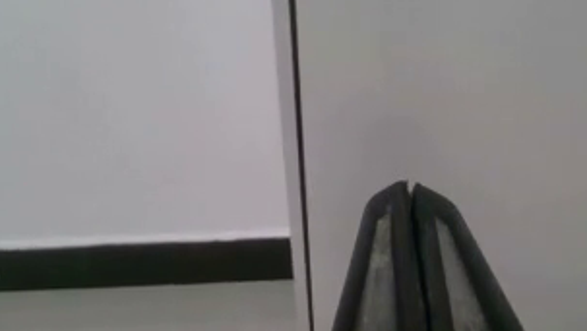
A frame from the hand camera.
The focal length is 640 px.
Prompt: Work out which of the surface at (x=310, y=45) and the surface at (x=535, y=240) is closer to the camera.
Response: the surface at (x=310, y=45)

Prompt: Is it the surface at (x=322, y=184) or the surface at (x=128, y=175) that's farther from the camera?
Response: the surface at (x=128, y=175)

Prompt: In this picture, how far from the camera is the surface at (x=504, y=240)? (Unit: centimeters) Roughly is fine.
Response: approximately 45 cm

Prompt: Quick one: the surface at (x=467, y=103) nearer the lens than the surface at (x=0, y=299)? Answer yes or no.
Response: yes

